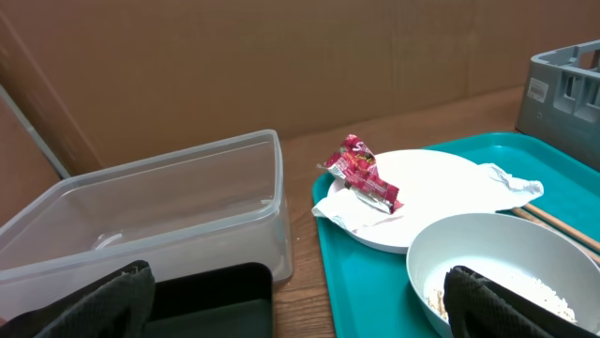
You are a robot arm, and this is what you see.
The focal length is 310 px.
Input: Scanning the image from right to left, would you reach the red wrapper before or after the gripper? Answer in JSON.
Output: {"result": "before"}
Input: If this photo were printed mirror-reversed across a two-page spread, which page would the white napkin at 494,192 be on, left or right? Answer in JSON.
Output: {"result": "left"}
Input: Compared with the left side of the image, does the right side show more or less of the white napkin at 494,192? Answer in JSON.
Output: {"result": "more"}
Input: Should someone who says the red wrapper appears right of the gripper in the wrist camera view be corrected? Answer in JSON.
Output: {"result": "no"}
